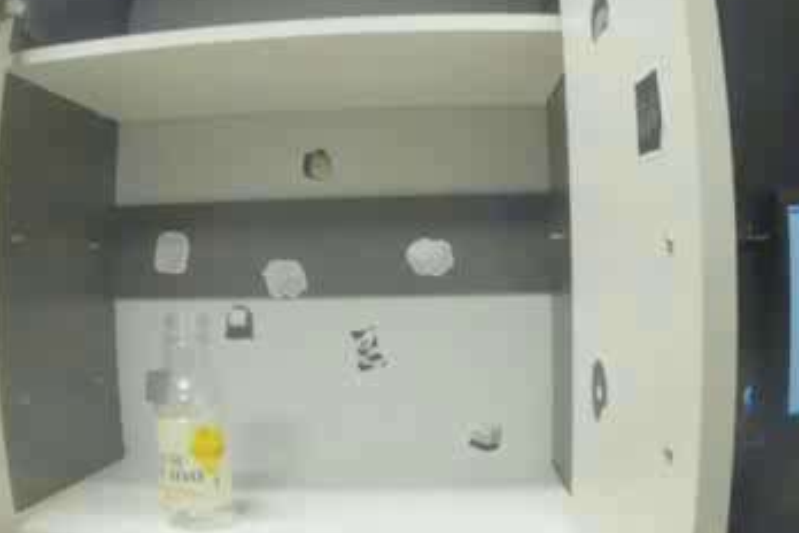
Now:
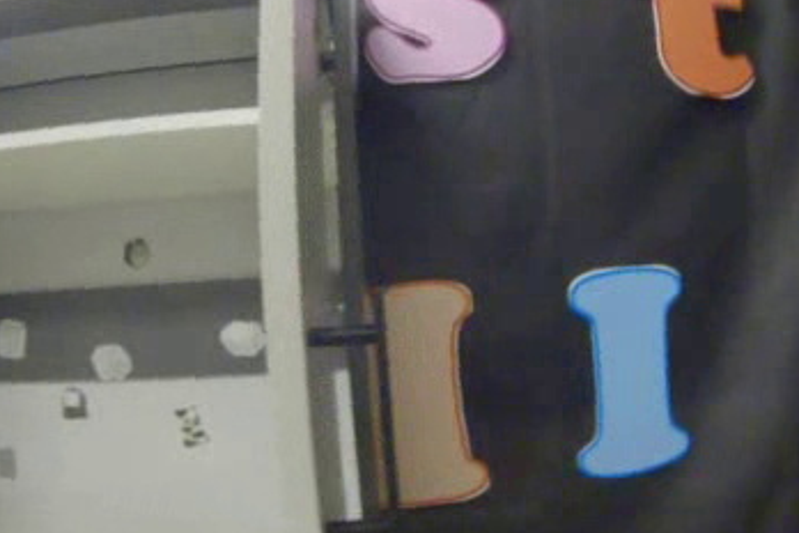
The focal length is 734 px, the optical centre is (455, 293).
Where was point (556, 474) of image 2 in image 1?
hidden
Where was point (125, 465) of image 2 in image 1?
[291, 390]
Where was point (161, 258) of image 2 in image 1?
[344, 170]
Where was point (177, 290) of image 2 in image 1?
[363, 204]
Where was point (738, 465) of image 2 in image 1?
out of view
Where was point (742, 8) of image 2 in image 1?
out of view
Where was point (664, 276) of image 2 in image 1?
out of view
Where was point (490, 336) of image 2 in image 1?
hidden
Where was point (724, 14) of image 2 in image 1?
out of view
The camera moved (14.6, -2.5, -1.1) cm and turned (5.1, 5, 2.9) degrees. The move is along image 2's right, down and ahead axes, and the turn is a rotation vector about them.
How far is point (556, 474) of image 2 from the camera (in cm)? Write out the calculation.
In image 1: hidden, so can't triangulate
Depth by eye: about 92.0 cm
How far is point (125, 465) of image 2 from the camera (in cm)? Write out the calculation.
In image 1: (291, 390)
Lens distortion: too large to triangulate
Depth by eye: about 79.8 cm
